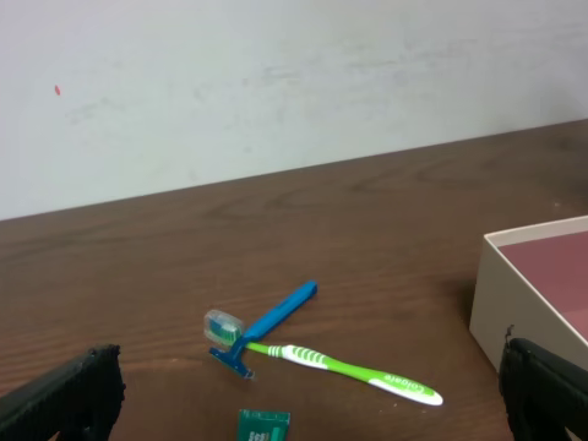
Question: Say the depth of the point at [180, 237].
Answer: Estimated at 19.4 in.

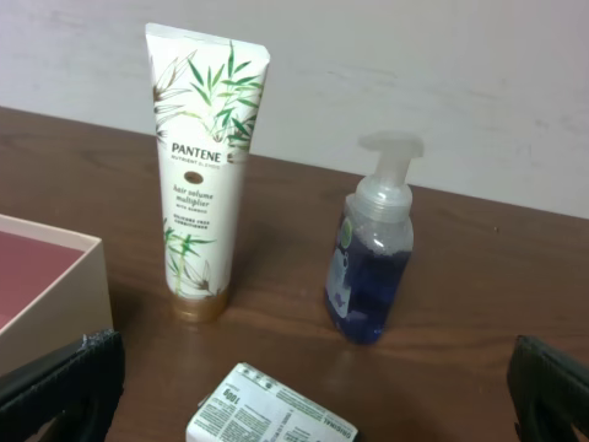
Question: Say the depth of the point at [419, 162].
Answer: Estimated at 23.4 in.

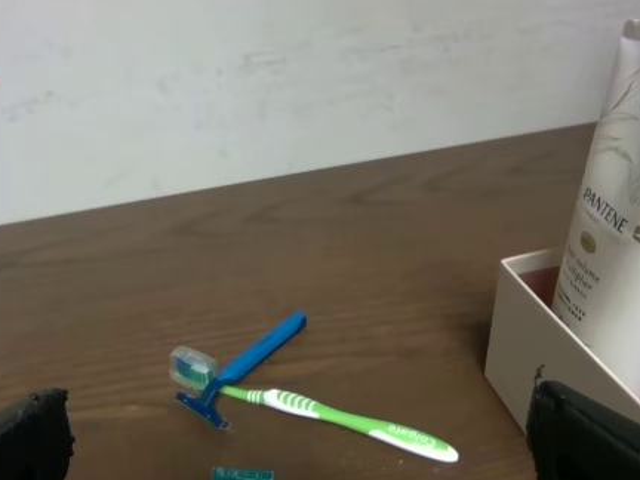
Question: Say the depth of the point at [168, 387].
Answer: Estimated at 12.9 in.

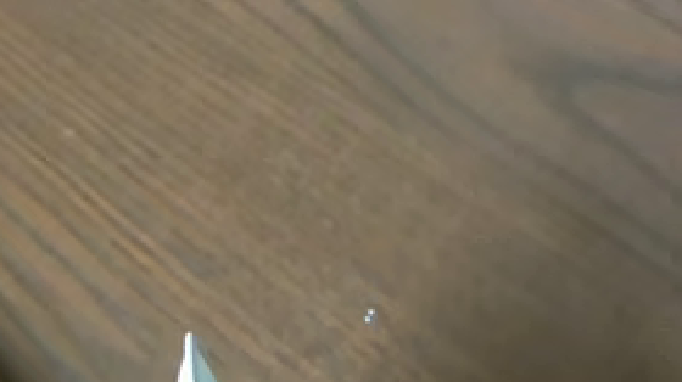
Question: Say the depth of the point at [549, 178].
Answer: Estimated at 13.0 in.

